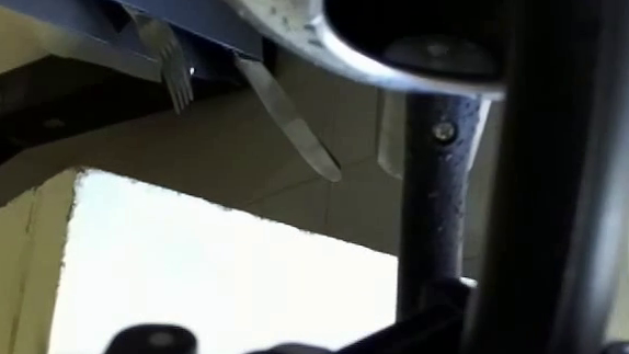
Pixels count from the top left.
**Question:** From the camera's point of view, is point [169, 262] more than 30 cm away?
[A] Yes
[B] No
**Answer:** [A]

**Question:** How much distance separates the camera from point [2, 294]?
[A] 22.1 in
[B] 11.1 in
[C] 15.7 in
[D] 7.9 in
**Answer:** [C]

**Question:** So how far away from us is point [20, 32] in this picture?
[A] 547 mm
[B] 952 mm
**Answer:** [B]

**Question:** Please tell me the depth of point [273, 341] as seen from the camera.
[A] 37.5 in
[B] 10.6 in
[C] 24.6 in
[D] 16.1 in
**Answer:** [D]

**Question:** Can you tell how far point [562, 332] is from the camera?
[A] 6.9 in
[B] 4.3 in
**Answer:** [B]

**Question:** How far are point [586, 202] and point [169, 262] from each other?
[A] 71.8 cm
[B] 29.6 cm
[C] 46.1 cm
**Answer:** [B]

